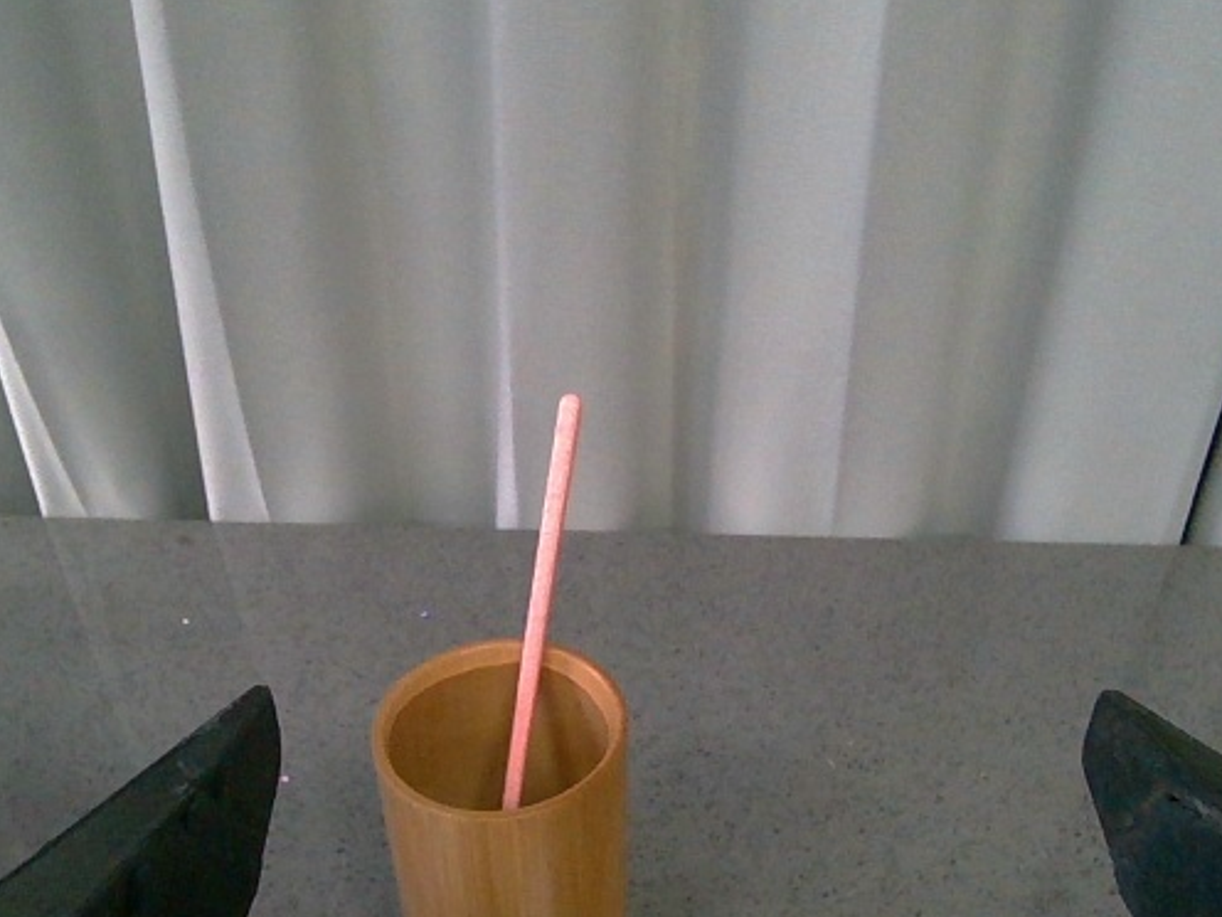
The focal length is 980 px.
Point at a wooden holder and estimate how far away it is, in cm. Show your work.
Position in the image: (513, 896)
Opposite edges: (392, 851), (624, 851)
Size in pixels = 624 - 392 = 232 px
Physical size ≈ 7.5 cm
Distance = focal length × physical size / size in pixels = 980 × 7.5 / 232 = 31.7 cm
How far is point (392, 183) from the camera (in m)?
0.576
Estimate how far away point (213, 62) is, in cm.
51.1
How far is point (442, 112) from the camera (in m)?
0.552
